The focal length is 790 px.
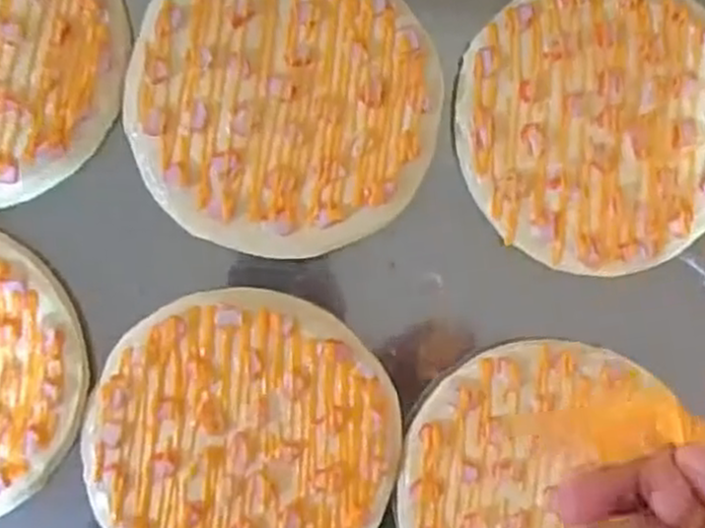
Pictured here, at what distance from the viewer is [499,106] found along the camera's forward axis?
52.5cm

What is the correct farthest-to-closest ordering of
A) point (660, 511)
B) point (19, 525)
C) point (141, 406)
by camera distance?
1. point (19, 525)
2. point (141, 406)
3. point (660, 511)

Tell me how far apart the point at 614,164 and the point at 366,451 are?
254 mm

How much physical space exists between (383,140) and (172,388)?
210mm

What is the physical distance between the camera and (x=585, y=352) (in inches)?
20.86

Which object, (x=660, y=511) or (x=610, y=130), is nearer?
(x=660, y=511)

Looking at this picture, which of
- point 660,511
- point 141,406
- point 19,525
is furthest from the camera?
point 19,525

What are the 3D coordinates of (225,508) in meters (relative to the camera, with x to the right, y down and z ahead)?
(-0.082, 0.158, 0.508)

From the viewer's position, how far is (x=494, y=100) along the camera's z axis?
52.4cm

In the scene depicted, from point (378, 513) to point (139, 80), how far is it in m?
0.323

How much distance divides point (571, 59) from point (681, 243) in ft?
0.477

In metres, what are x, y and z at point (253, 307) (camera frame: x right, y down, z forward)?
(-0.064, 0.028, 0.511)

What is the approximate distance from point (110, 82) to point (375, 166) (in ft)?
0.586

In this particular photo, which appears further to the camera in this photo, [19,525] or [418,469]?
[19,525]

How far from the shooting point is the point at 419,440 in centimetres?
52.2

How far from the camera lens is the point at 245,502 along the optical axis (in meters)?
0.510

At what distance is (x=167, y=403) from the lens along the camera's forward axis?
50.3cm

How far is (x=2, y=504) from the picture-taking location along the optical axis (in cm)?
49.3

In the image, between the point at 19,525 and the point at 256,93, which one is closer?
the point at 256,93

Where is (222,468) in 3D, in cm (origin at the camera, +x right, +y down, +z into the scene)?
(-8.4, 13.2, 50.7)

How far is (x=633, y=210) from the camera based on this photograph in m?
0.531

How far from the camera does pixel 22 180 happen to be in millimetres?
499

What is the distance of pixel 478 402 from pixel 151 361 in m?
0.216
